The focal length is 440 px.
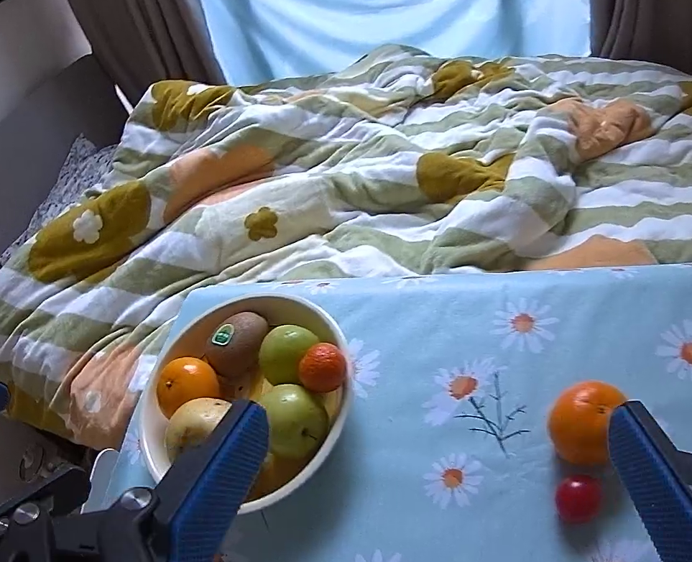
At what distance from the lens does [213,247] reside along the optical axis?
81.1cm

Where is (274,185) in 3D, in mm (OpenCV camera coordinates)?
(-142, -183, 835)

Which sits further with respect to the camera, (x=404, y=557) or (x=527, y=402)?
(x=527, y=402)

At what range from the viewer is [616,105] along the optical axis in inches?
30.13

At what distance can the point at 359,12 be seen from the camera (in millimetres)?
1299

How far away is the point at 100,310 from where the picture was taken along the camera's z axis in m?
0.788

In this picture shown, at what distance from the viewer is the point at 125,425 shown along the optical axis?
66.0 cm

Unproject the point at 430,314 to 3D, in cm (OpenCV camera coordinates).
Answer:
(7.2, 2.9, 37.4)

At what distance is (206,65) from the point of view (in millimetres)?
1364

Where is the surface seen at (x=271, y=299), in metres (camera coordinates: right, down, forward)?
(-0.067, 0.016, 0.394)

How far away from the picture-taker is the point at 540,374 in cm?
30.5

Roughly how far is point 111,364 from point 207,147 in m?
0.483

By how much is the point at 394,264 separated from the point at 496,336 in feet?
1.072

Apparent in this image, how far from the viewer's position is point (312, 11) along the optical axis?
4.335 ft

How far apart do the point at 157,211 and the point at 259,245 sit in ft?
0.917

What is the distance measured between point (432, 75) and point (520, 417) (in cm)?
102.8

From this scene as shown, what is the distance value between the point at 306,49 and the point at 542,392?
148.3 centimetres

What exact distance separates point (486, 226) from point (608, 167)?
349 millimetres

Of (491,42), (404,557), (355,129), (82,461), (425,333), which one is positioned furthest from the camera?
(491,42)

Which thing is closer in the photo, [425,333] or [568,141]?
[425,333]

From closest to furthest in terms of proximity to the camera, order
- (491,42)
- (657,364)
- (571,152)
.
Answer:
(657,364) < (571,152) < (491,42)

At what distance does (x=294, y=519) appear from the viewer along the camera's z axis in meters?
0.288

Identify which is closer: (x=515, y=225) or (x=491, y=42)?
(x=515, y=225)
